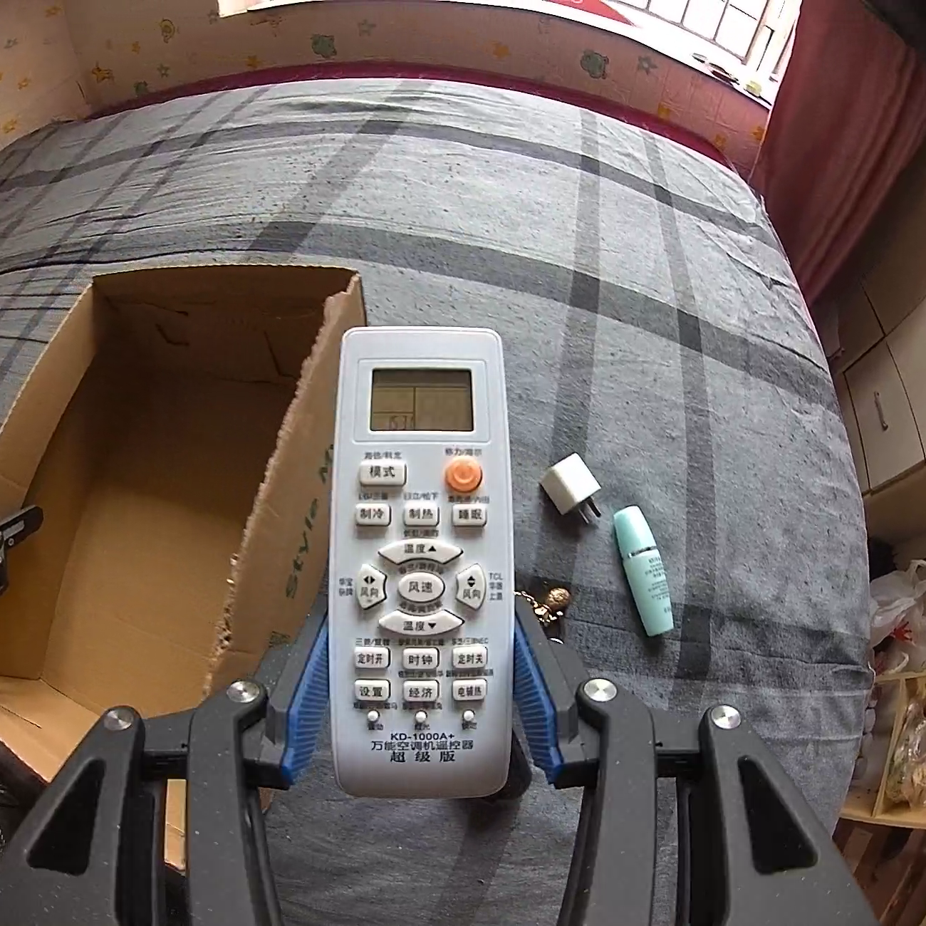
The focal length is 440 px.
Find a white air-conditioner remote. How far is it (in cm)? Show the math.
Pixel: (420, 602)
Opposite edges: (330, 562), (512, 562)
Size in pixels = 512 − 330 = 182 px
True size ≈ 4.6 cm
Distance = focal length × true size / size in pixels = 440 × 4.6 / 182 = 11.1 cm
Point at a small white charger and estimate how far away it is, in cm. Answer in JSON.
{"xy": [570, 486], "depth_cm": 27.4}
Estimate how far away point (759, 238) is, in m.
0.425
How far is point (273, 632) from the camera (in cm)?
18.2
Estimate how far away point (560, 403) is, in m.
0.318
